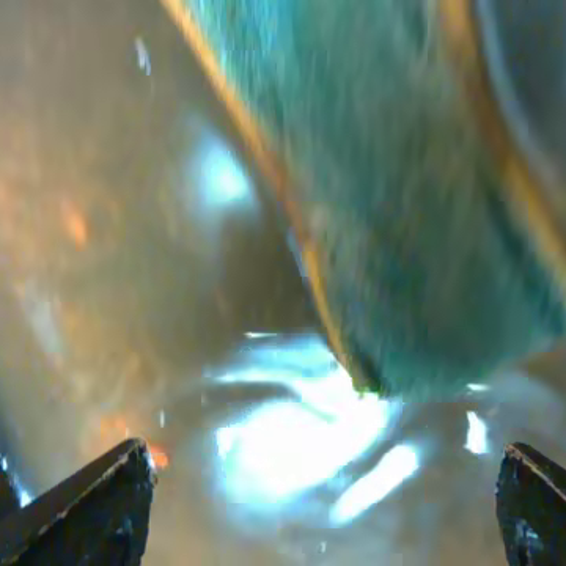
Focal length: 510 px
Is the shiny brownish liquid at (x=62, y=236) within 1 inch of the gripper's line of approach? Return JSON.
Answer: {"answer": false}
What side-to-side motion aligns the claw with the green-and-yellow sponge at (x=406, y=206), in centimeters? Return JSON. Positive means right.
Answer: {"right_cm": 1.9}
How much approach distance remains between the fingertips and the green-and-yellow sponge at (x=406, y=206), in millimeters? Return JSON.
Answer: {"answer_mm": 41}
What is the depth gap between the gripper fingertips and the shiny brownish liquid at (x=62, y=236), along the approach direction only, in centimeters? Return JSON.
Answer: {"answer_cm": 4.8}
